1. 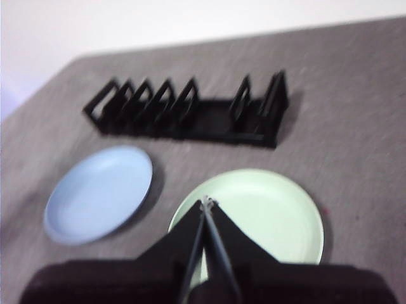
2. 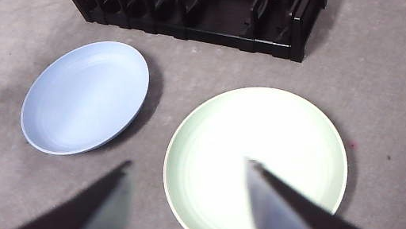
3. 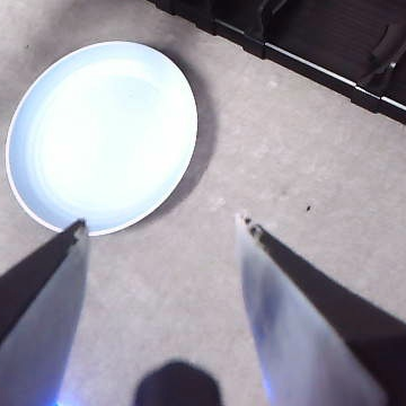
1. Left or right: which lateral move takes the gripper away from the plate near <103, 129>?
right
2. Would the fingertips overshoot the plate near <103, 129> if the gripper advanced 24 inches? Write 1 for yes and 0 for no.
1
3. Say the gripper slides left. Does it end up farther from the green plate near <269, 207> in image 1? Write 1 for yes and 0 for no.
1
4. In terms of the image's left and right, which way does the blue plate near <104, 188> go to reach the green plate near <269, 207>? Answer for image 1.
right
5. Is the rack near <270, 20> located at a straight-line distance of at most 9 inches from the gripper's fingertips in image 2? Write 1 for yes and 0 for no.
0
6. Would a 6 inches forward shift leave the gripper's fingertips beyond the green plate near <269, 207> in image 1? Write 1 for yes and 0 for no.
0
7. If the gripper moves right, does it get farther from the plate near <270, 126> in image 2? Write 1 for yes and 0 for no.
0
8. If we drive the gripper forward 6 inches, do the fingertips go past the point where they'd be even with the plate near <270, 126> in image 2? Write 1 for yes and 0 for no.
0
